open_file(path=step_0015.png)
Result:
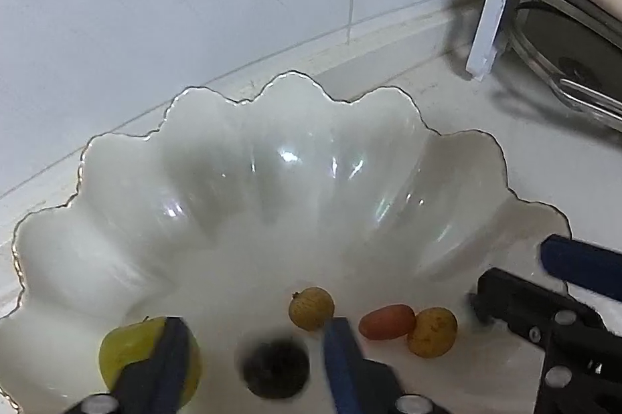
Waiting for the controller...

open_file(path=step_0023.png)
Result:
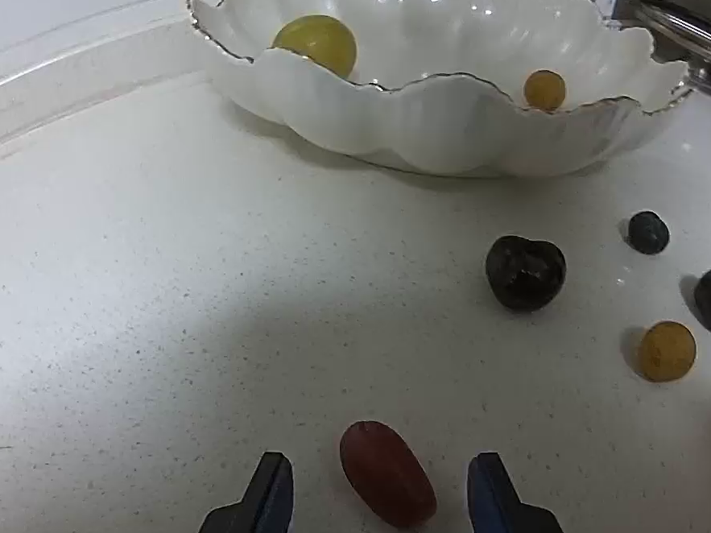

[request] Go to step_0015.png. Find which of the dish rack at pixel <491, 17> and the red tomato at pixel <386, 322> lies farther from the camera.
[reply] The dish rack
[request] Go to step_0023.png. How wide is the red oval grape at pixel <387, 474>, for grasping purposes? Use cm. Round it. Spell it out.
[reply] Two centimetres
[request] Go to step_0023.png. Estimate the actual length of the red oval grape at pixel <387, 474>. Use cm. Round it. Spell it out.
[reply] Three centimetres
